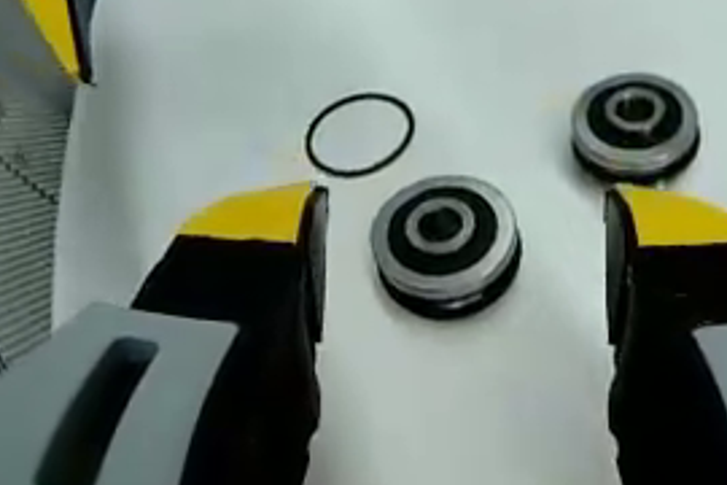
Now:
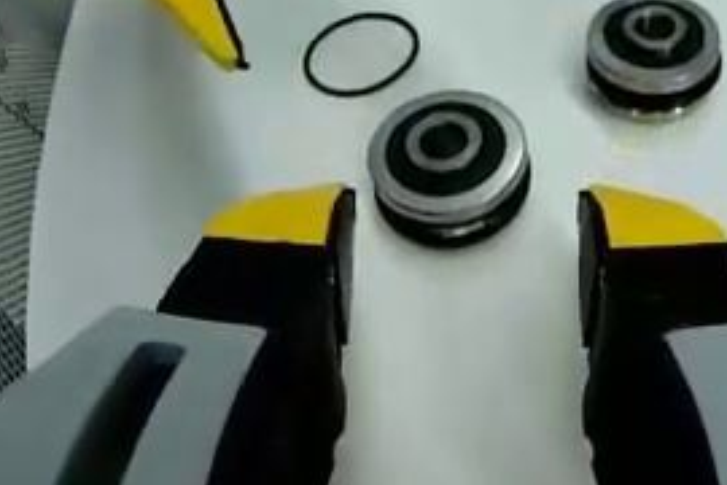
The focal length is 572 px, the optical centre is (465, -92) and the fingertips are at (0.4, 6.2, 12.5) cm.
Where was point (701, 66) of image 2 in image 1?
[679, 143]
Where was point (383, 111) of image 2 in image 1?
[383, 194]
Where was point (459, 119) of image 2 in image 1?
[454, 205]
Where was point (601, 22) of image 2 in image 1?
[585, 105]
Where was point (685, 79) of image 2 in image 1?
[664, 157]
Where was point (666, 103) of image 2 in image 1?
[648, 180]
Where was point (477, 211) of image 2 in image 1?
[473, 286]
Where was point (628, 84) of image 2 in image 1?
[611, 165]
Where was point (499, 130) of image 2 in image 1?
[491, 213]
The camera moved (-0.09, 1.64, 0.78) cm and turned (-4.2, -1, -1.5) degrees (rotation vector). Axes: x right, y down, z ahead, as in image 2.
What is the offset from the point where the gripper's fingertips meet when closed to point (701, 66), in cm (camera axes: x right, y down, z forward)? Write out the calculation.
In image 1: (679, 143)
Lens distortion: too large to triangulate
Depth by eye: about 14.9 cm
Right of the camera: about 6.7 cm
Down from the camera: about 4.5 cm
Offset = (right, down, depth) - fingertips = (6.7, 4.5, 14.9) - (0.4, 6.2, 12.5) = (6.3, -1.7, 2.4) cm
Between the fingers? no
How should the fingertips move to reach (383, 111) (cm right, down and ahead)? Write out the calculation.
In image 1: (383, 194)
Lens distortion: too large to triangulate
Depth by eye: about 17.3 cm
Right of the camera: about -2.6 cm
Down from the camera: about 6.5 cm
Offset = (right, down, depth) - fingertips = (-2.6, 6.5, 17.3) - (0.4, 6.2, 12.5) = (-3.0, 0.3, 4.8) cm
Between the fingers? no
